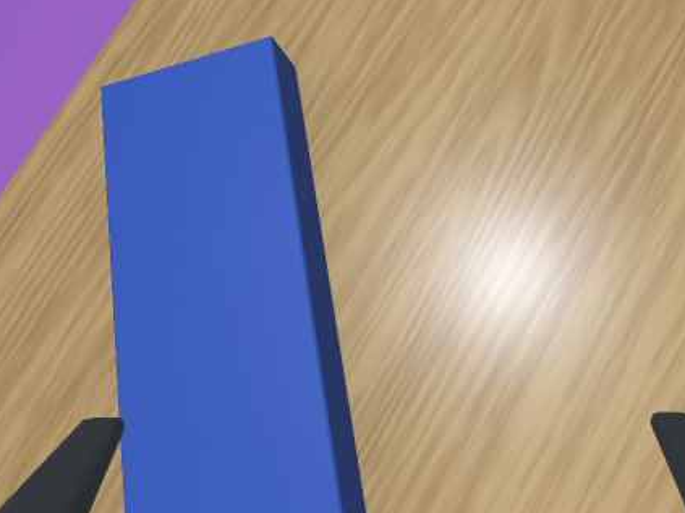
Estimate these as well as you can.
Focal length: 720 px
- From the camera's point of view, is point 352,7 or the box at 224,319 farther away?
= point 352,7
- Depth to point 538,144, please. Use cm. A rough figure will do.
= 27
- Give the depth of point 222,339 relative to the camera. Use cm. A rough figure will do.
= 26
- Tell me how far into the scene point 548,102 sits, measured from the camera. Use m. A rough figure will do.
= 0.27
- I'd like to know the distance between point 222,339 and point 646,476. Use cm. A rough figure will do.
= 15
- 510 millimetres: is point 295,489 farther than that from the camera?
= No.
